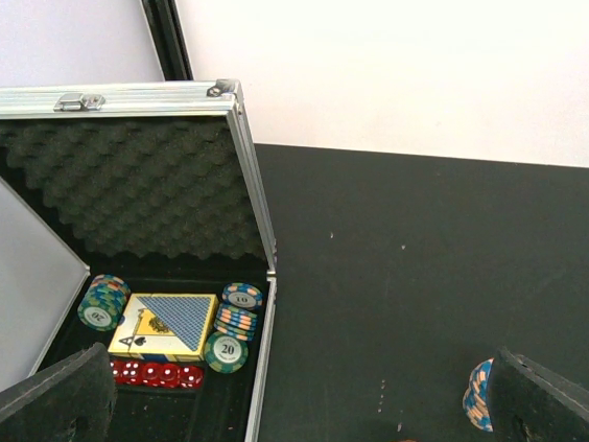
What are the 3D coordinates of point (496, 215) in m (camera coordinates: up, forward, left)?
(0.007, 0.507, -0.253)

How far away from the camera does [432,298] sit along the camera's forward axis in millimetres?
426

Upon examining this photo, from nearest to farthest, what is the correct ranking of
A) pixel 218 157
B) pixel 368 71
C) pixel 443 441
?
pixel 218 157, pixel 443 441, pixel 368 71

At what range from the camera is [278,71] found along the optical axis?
22.19 inches

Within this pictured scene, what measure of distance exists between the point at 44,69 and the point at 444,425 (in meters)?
0.464

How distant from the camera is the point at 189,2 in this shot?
1.716ft

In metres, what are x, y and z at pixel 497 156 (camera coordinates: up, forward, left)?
(0.093, 0.581, -0.291)

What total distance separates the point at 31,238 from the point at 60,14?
0.207 m

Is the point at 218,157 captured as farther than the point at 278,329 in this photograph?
No

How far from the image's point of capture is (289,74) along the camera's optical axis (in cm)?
56.2

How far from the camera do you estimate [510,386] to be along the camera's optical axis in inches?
3.27

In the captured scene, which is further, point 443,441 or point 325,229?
point 325,229

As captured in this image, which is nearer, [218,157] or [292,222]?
[218,157]

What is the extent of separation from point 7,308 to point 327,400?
11.17 inches

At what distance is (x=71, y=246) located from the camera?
399mm

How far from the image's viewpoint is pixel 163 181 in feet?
1.079

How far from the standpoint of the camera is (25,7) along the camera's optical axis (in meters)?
0.340

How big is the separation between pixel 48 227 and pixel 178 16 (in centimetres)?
32.4

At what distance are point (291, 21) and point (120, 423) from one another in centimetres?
47.6

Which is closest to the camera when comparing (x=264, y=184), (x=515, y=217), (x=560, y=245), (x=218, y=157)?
(x=218, y=157)

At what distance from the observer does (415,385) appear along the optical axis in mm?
360

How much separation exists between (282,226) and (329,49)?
234 millimetres

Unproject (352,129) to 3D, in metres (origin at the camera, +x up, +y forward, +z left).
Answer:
(0.134, 0.601, -0.085)
